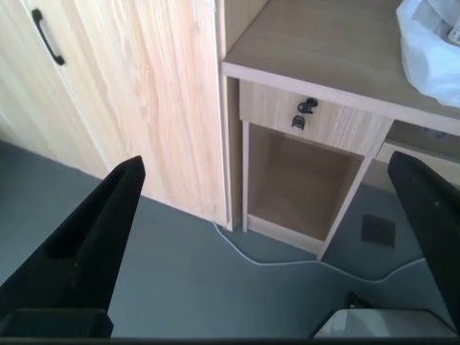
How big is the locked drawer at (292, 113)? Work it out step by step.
Actual size ≈ 28.8 cm
Endpoints: (239, 99), (383, 139)
Size in the image = √((383 − 239)² + (139 − 99)²) = 149 px
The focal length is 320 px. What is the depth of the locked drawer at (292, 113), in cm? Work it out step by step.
Distance from the camera = focal length × actual size ÷ size in the image = 320 × 28.8 ÷ 149 = 61.9 cm
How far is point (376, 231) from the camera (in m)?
1.117
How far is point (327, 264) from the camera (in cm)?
106.5
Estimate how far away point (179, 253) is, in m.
1.080
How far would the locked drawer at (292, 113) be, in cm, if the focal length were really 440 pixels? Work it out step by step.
Distance from the camera = focal length × actual size ÷ size in the image = 440 × 28.8 ÷ 149 = 85.0 cm
